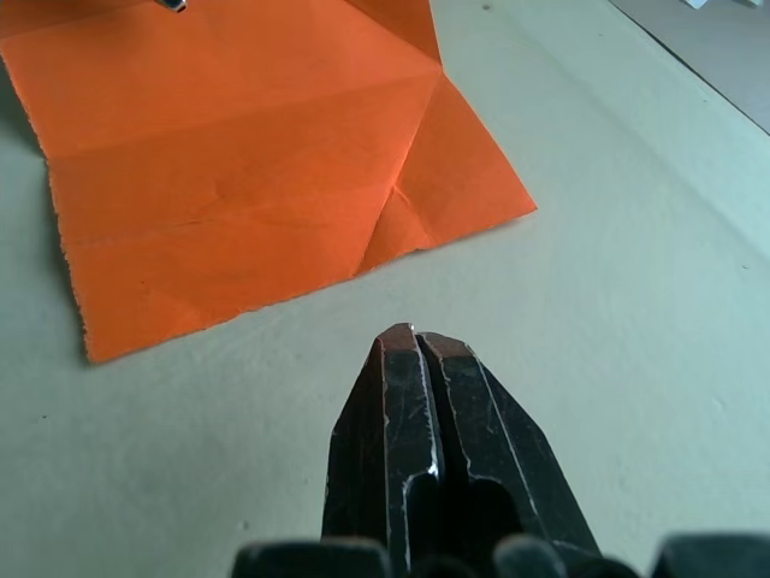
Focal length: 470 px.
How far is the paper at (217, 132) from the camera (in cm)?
17.2
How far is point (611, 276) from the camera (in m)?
0.16
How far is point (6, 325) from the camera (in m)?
0.12
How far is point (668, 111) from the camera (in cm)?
20.2
